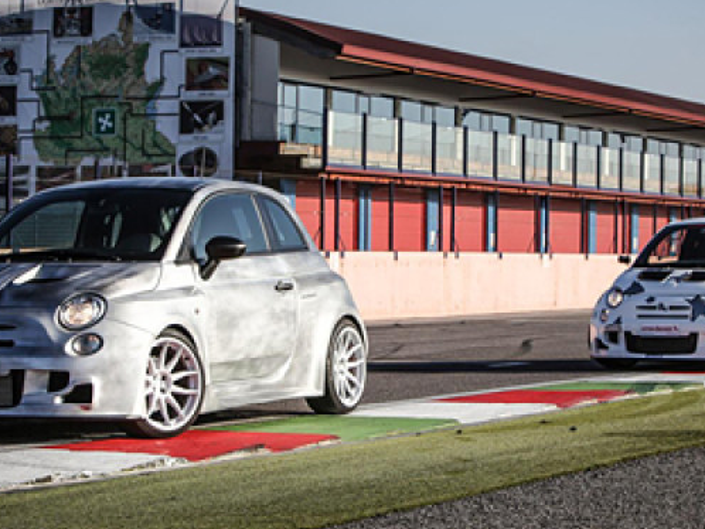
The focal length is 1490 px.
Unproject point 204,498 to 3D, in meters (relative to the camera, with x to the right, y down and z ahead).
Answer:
(-0.67, 1.07, 6.78)

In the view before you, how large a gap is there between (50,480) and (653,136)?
177ft

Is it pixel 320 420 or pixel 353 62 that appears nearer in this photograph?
pixel 320 420

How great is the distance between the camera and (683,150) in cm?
6191

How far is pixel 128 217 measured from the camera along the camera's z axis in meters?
9.72

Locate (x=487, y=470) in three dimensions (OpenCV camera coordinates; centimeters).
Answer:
(70, 106, 767)

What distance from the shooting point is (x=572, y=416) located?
10.3 m

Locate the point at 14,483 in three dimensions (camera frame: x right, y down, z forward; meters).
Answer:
(-1.69, 1.09, 7.45)

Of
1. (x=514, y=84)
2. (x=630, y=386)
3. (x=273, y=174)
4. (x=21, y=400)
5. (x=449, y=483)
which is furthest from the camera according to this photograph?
(x=514, y=84)

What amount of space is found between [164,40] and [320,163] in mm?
5808

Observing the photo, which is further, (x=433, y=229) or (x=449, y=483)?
(x=433, y=229)

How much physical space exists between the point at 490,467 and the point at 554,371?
751cm

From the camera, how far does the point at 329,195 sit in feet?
138

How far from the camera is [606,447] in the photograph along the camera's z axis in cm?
853

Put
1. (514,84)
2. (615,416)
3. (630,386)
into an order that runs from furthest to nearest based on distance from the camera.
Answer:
(514,84) → (630,386) → (615,416)

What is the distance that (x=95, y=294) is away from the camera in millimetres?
8777

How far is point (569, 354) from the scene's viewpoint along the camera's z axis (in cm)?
1824

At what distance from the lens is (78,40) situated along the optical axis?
1617 inches

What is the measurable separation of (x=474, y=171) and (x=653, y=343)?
29.8 metres

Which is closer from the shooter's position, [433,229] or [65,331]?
[65,331]

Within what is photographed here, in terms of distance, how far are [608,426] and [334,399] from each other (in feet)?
6.54

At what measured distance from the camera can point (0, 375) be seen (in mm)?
8616

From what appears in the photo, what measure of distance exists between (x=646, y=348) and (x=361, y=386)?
4.33 metres
